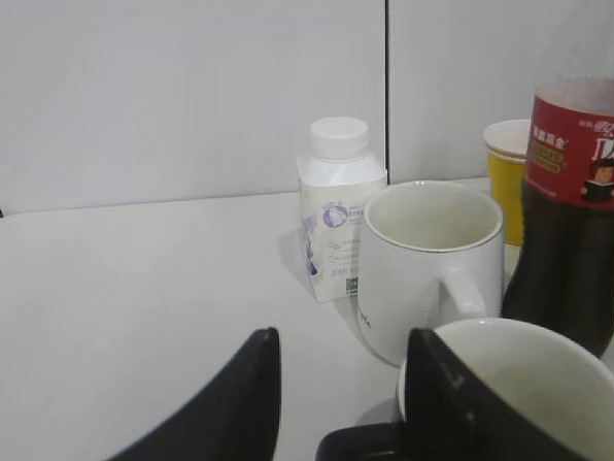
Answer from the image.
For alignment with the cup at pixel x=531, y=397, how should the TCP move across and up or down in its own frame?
It's 8.1 centimeters to the right and 6.7 centimeters down.
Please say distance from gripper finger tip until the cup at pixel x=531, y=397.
That's about 13.1 centimeters.
